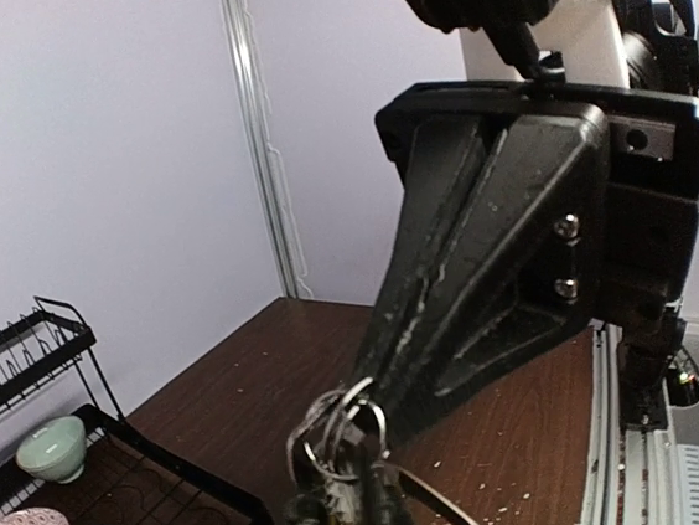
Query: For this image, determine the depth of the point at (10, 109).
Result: 44.9cm
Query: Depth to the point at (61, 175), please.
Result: 53.6cm
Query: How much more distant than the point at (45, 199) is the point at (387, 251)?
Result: 37.2cm
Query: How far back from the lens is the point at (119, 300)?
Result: 63.6cm
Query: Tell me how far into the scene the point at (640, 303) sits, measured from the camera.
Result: 10.0cm
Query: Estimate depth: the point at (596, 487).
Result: 36.6cm
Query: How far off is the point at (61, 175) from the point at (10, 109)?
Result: 13.6cm
